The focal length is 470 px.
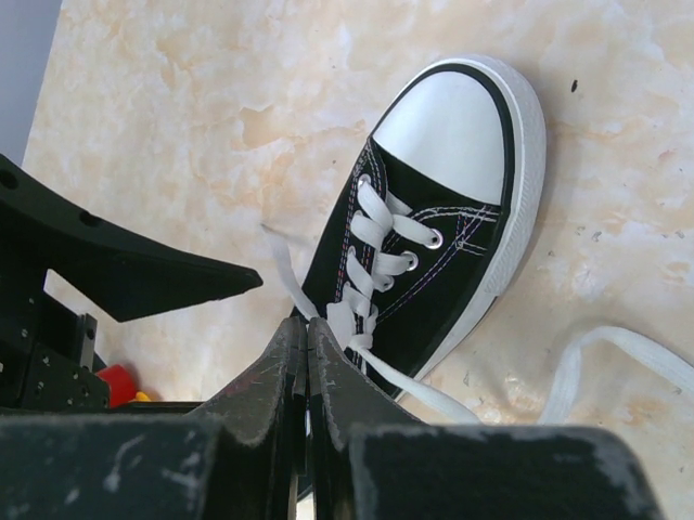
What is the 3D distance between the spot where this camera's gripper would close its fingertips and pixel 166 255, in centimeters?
8.5

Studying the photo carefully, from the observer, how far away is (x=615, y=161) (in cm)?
20.3

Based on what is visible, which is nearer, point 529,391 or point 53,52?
point 529,391

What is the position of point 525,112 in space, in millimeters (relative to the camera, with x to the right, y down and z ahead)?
(71, -59, 193)

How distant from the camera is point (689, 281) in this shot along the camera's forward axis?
0.618 ft

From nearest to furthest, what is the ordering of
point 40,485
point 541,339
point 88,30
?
point 40,485
point 541,339
point 88,30

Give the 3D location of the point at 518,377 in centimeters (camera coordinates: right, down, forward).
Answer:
(7.9, 5.4, 22.0)

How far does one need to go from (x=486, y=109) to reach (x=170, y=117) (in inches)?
10.32

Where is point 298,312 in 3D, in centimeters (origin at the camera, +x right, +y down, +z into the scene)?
(-2.6, 2.8, 25.2)

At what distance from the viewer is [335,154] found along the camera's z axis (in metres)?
0.278

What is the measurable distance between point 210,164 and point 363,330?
193 mm

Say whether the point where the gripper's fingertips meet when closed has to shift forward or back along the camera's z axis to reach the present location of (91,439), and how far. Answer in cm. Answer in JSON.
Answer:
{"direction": "back", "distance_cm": 11.7}

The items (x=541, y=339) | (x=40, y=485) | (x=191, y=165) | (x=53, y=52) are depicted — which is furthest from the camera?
(x=53, y=52)

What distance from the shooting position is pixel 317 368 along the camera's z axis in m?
0.100

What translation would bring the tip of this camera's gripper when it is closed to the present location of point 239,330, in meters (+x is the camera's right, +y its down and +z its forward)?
(-0.061, 0.027, 0.167)

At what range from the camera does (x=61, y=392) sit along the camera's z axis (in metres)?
0.179

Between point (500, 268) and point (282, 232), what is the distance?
0.143m

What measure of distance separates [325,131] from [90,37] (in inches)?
12.09

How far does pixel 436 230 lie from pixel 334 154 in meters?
0.098

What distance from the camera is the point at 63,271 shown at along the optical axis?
18.9 centimetres

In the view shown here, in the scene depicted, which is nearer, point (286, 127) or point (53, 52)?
point (286, 127)

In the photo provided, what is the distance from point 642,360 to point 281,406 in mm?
173

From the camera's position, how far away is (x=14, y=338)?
160 millimetres

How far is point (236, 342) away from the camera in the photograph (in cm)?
31.6

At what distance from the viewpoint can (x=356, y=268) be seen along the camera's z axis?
0.211 meters

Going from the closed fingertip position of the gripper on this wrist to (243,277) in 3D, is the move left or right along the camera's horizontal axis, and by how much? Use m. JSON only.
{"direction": "left", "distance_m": 0.036}

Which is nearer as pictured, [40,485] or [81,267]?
[40,485]
